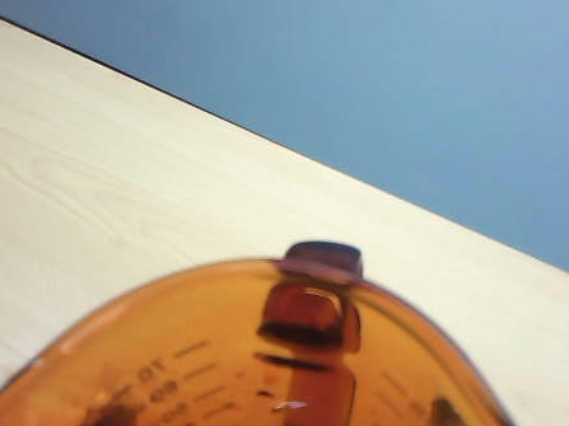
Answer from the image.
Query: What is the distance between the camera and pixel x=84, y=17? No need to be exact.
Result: About 67 centimetres.
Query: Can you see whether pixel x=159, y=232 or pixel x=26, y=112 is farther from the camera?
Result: That's pixel x=26, y=112.
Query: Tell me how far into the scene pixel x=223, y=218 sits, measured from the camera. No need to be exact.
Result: 51 centimetres, roughly.
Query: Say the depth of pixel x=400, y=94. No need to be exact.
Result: 55 centimetres, roughly.
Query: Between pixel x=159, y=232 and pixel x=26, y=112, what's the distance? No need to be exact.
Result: About 21 centimetres apart.
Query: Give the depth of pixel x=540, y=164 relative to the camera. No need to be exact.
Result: About 52 centimetres from the camera.
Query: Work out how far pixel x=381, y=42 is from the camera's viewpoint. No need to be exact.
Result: 53 centimetres from the camera.
